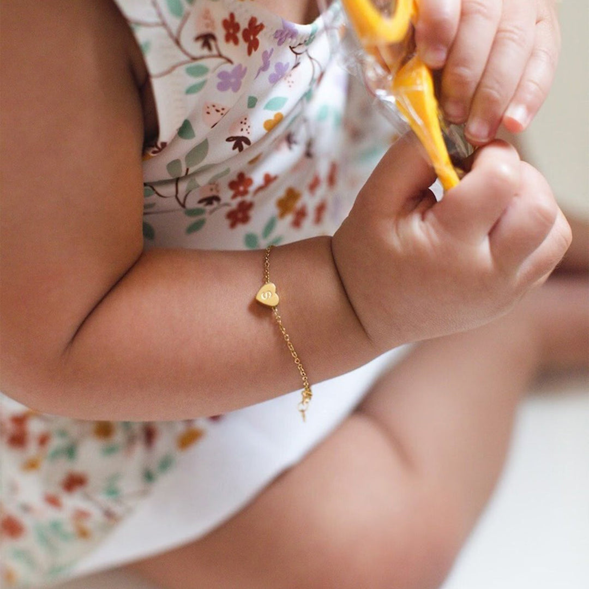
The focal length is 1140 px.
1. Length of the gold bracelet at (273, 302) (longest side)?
about 1.9 inches
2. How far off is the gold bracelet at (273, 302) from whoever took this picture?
about 12.2 inches
